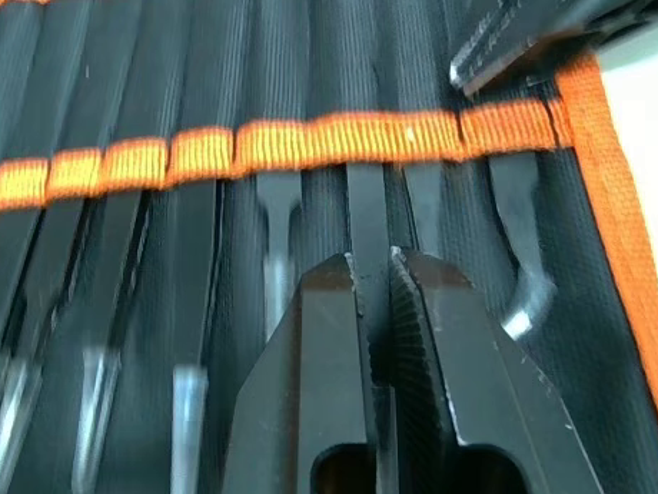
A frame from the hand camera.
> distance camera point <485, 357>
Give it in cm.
around 6.7 cm
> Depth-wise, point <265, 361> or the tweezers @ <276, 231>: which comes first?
point <265, 361>
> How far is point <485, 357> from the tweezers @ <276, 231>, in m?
around 0.051 m
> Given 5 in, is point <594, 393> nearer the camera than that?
yes
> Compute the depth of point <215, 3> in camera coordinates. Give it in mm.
around 126 mm
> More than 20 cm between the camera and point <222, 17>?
no
